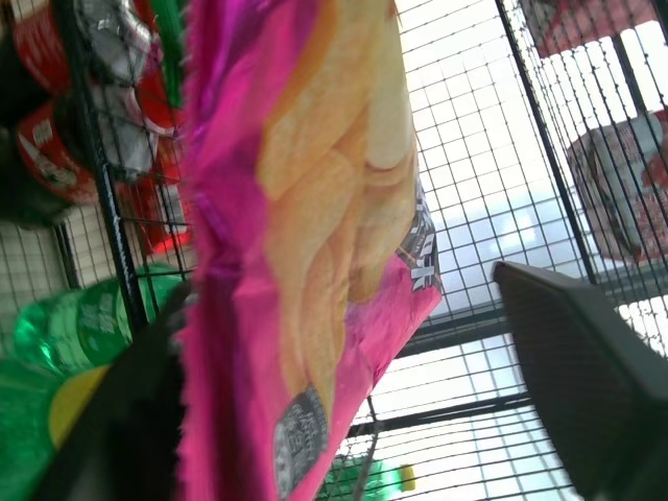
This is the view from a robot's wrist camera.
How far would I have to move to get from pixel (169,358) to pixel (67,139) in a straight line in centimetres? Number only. 22.0
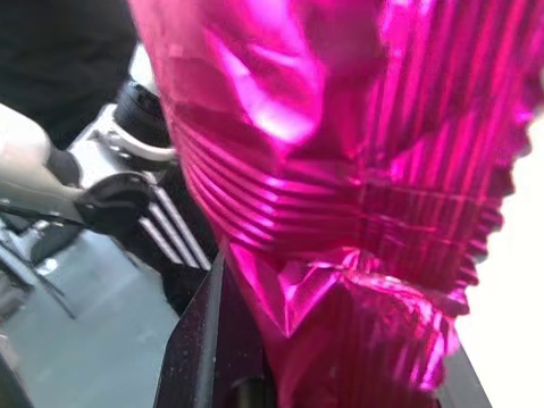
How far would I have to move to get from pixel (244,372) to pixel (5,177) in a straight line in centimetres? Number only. 28.5
